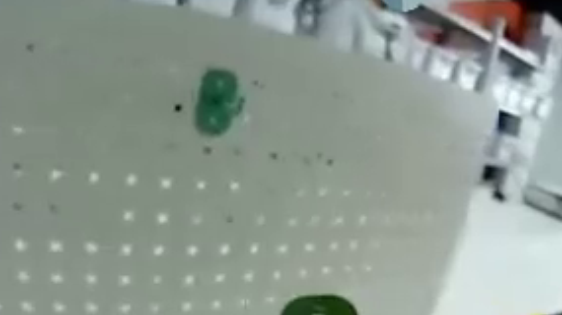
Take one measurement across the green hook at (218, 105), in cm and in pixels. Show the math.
Actual size ≈ 4.5 cm
Edge pixels: (214, 135), (225, 69)
Size in pixels = √((225 - 214)² + (135 - 69)²) = 67 px
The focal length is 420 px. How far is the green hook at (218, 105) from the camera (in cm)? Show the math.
Depth = focal length · actual size / size in pixels = 420 · 4.5 / 67 = 28.2 cm
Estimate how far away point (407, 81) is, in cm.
35.8
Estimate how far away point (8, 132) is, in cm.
20.6
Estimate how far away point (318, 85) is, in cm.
31.3
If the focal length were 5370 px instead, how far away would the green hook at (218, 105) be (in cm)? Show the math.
Depth = focal length · actual size / size in pixels = 5370 · 4.5 / 67 = 360.7 cm
